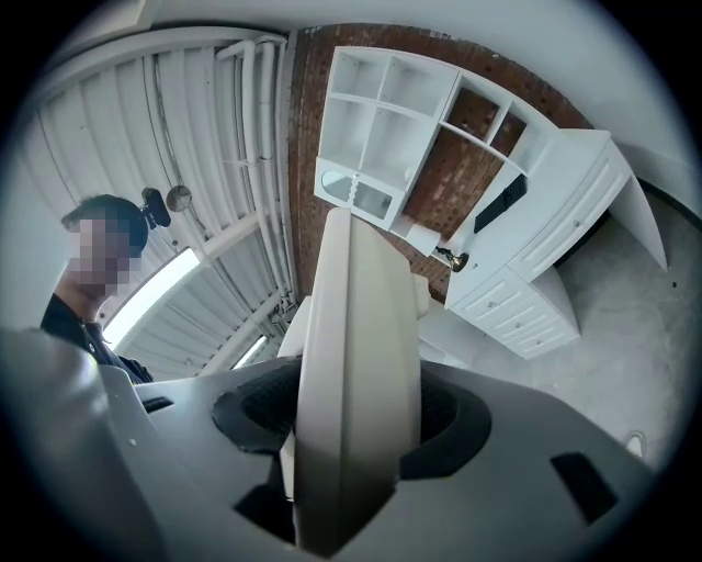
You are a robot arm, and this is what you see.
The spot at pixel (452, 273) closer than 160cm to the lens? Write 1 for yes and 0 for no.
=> 1
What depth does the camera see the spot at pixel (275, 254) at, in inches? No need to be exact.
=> 88in
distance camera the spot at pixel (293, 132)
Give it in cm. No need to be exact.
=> 125cm
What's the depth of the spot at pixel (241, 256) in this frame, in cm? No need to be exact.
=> 216cm
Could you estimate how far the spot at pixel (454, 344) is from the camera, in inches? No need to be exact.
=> 47in
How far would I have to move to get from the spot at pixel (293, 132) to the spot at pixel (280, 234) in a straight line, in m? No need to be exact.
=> 1.23m
